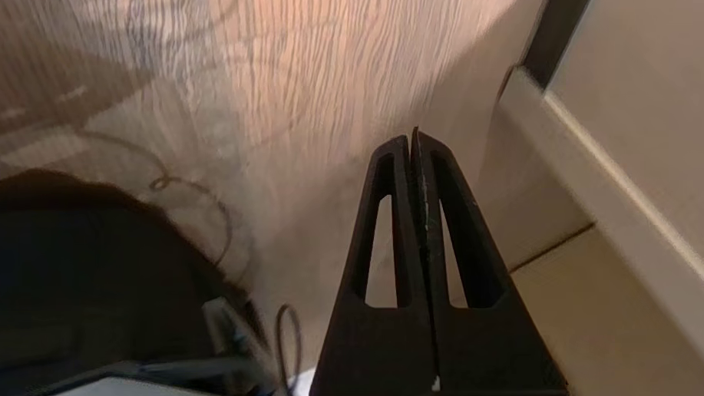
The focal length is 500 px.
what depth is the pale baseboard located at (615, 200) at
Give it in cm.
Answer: 51 cm
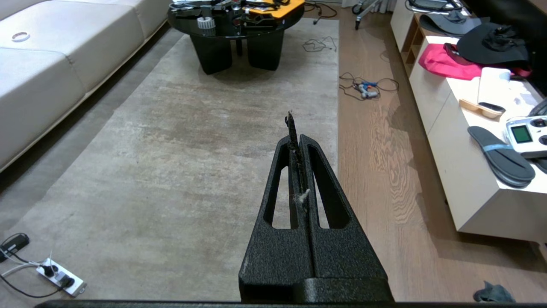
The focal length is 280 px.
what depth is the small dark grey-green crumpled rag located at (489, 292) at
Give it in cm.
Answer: 102 cm
